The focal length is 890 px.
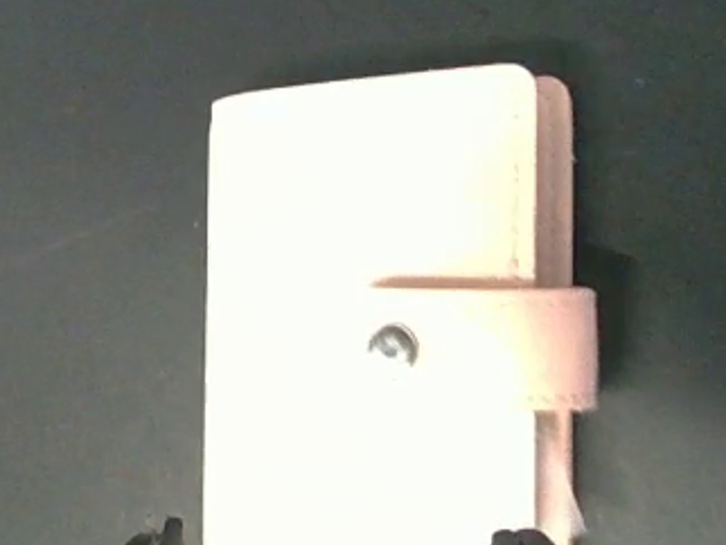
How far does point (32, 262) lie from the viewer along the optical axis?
23.5 centimetres

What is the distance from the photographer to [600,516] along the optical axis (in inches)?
6.63

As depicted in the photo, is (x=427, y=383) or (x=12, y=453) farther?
(x=12, y=453)

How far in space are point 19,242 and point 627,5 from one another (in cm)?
16.5

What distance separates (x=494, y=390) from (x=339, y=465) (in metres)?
0.038

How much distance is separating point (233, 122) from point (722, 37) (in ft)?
0.317

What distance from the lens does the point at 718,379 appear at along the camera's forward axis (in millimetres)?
161

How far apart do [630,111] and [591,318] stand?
4.0 cm

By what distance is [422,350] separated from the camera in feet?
0.549

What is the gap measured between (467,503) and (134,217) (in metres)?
0.110

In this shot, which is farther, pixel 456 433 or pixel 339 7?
pixel 339 7

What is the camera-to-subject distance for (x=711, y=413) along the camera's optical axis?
16.1 cm

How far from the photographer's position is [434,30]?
0.187 metres

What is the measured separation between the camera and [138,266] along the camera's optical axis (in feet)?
0.720

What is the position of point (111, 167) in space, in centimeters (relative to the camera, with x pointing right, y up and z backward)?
(-6.5, 2.7, -22.5)

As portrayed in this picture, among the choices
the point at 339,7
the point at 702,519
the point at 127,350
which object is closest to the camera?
the point at 702,519

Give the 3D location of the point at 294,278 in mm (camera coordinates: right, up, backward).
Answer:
(-14, -1, -181)

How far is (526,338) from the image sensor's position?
0.160 metres

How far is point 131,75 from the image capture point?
22.3 centimetres

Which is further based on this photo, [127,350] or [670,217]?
[127,350]

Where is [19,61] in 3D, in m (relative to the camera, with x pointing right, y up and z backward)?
(-0.096, 0.059, -0.241)

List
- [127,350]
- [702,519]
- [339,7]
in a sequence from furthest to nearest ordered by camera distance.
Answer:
[127,350]
[339,7]
[702,519]

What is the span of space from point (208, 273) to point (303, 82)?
0.049 metres
